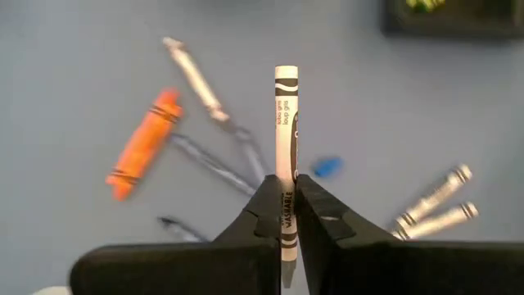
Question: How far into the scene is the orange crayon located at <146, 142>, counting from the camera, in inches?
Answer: Around 8.5 in.

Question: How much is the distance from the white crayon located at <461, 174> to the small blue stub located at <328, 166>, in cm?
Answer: Close to 11.9 cm.

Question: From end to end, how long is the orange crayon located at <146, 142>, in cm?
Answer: Probably 9.7 cm.

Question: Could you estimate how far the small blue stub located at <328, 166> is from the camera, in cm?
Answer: Approximately 22.2 cm.

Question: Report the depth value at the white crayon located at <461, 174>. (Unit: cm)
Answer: Depth: 23.0 cm.

